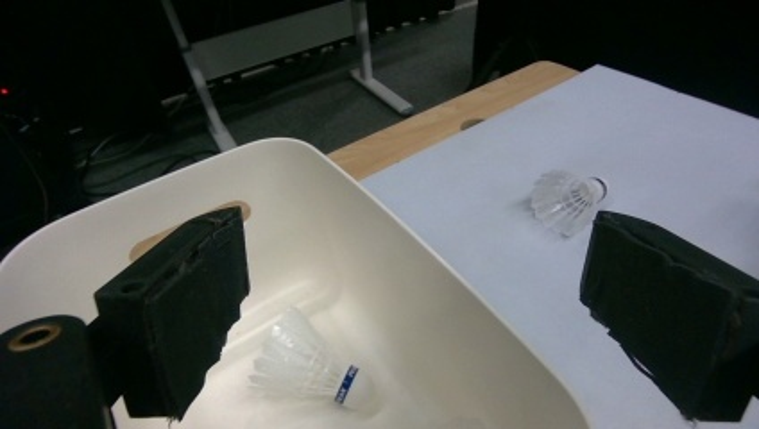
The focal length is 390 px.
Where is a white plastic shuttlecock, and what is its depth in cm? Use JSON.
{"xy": [568, 193], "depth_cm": 39.7}
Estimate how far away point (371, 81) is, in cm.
191.6
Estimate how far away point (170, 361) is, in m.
0.066
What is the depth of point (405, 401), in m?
0.277
